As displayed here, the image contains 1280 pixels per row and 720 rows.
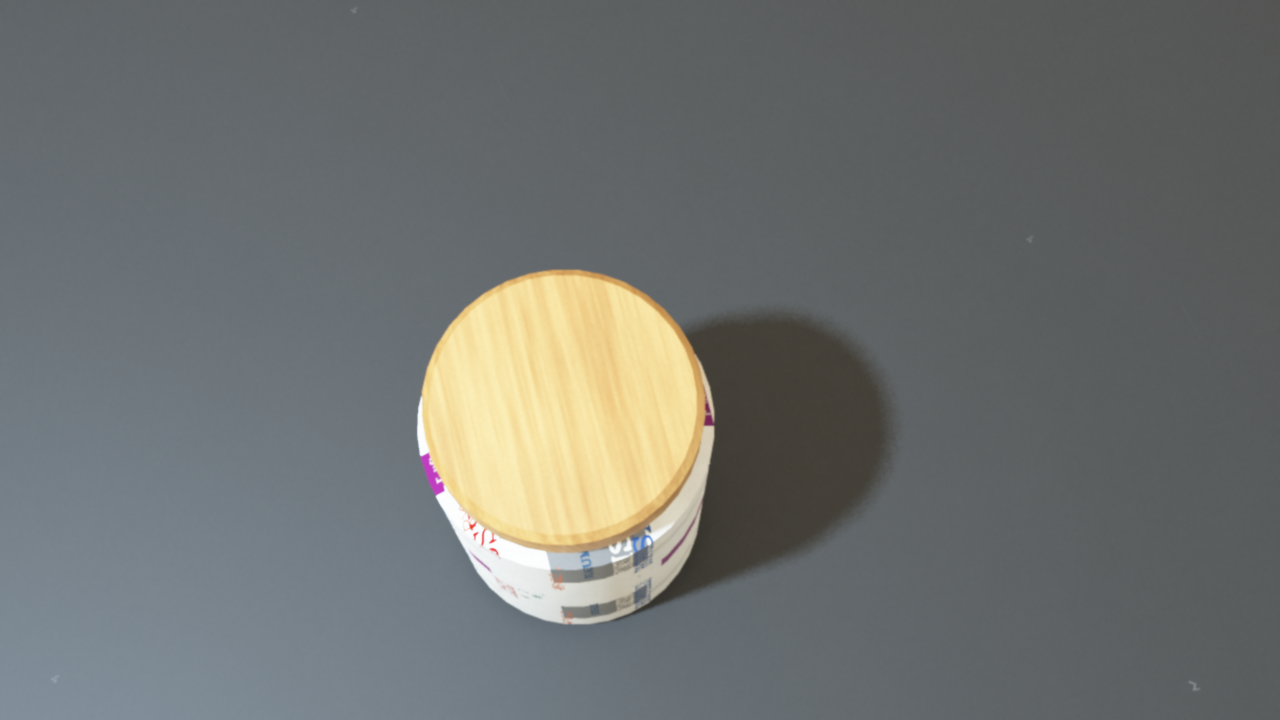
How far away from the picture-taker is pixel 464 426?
417mm

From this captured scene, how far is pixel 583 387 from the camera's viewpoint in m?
0.420

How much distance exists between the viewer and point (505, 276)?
1.834ft

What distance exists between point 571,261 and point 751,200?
59 millimetres

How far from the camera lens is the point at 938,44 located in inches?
22.84

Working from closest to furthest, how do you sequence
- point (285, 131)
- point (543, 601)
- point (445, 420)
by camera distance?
point (445, 420) → point (543, 601) → point (285, 131)

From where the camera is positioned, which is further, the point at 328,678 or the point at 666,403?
the point at 328,678

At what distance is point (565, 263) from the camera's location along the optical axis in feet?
1.837

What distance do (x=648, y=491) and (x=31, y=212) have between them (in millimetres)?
255

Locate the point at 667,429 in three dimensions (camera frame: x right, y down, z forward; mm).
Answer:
(6, 16, 417)

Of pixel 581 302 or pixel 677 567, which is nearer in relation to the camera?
pixel 581 302

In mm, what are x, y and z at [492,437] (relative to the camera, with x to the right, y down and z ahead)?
(-34, 18, 416)

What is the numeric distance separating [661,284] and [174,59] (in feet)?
0.565

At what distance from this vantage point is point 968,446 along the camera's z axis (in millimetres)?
545

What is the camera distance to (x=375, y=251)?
56.1cm

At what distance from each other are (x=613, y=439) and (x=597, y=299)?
34mm

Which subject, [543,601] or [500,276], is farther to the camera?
[500,276]

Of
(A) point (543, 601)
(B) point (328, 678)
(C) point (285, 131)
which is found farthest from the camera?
(C) point (285, 131)

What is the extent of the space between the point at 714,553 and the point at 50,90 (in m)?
0.256

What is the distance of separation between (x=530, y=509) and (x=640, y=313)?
0.173 feet

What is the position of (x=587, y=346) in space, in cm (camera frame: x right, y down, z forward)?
(-1.2, -0.3, 42.2)

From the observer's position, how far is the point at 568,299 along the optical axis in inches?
16.74

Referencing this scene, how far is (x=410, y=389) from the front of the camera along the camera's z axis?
0.549 meters
